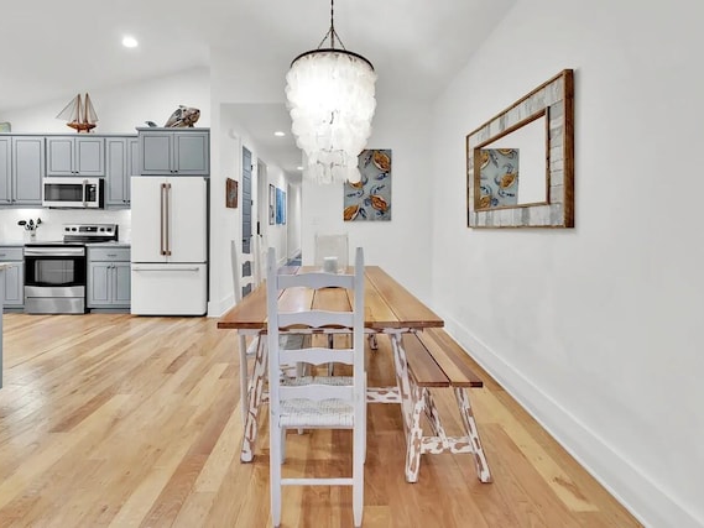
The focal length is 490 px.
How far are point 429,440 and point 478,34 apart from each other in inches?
127

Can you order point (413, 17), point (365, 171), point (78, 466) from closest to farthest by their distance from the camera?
point (78, 466) < point (413, 17) < point (365, 171)

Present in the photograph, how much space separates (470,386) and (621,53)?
149 cm

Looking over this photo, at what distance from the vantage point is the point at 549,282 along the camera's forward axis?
107 inches

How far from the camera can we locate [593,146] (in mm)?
2279

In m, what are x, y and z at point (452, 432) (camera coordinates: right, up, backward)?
(0.52, -0.88, -2.59)

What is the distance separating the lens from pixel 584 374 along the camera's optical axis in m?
2.31

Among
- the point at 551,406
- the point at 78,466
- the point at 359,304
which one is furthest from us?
the point at 551,406

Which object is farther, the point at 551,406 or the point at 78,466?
the point at 551,406

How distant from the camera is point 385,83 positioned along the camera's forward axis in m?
5.37

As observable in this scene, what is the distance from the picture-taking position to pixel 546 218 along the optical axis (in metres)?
2.71

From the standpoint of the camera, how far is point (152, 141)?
5.84 metres

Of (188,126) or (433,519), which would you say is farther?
(188,126)

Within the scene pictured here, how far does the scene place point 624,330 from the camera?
1.99 m

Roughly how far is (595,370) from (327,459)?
1273 mm

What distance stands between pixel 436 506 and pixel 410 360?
0.64m

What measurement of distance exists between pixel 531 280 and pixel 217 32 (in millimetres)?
3929

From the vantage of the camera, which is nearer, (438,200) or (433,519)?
(433,519)

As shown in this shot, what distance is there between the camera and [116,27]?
4.78m

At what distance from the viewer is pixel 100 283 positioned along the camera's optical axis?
19.5 ft

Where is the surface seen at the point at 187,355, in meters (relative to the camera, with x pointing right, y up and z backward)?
(-1.38, -0.77, -4.07)

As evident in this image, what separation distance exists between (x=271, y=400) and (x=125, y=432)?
126 centimetres

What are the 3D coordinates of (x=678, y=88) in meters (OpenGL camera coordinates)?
(1.10, 0.59, -1.68)
